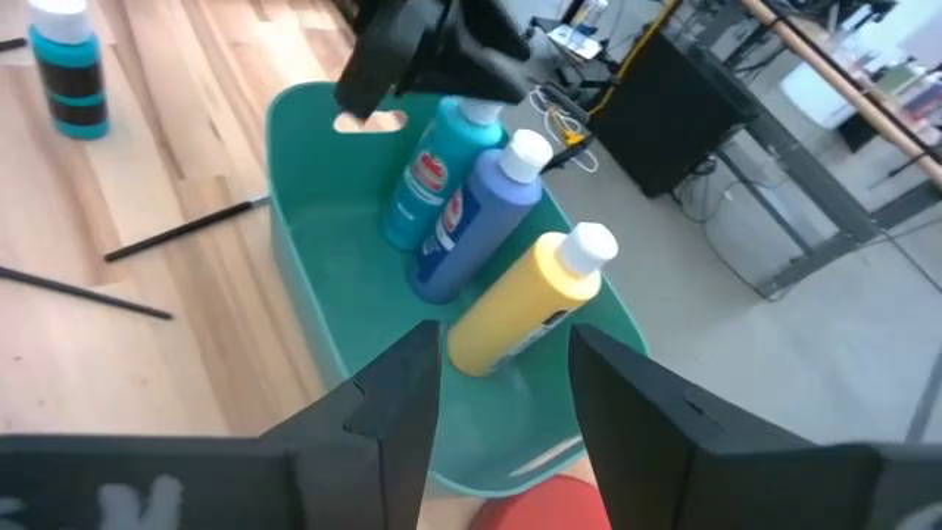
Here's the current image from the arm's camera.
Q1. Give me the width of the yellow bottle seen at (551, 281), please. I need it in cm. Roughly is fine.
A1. 5 cm

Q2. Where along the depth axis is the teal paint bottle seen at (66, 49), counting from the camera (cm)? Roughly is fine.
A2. Roughly 29 cm from the viewpoint.

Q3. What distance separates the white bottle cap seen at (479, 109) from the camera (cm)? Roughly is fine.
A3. The white bottle cap seen at (479, 109) sits about 32 cm away.

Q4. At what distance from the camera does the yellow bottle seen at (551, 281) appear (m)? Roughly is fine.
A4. Around 0.28 m.

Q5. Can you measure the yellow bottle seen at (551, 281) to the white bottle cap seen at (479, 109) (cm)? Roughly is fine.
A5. It's about 13 cm.

